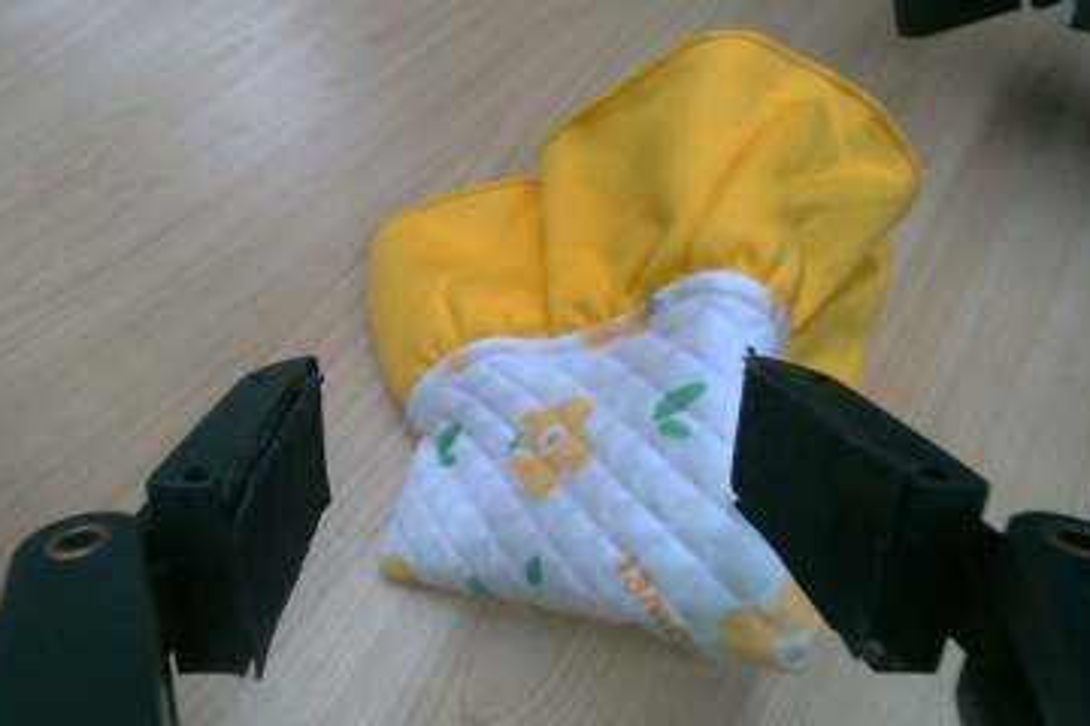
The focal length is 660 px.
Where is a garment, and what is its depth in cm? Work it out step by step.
Position in the image: (640, 376)
Endpoints: (556, 607), (684, 47)
Apparent size = sqrt((684 - 556)^2 + (607 - 47)^2) = 574 px
Physical size: about 15.7 cm
Distance = focal length * physical size / apparent size = 660 * 15.7 / 574 = 18.1 cm
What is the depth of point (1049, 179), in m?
0.285
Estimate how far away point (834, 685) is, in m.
0.188
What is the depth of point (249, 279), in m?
0.263
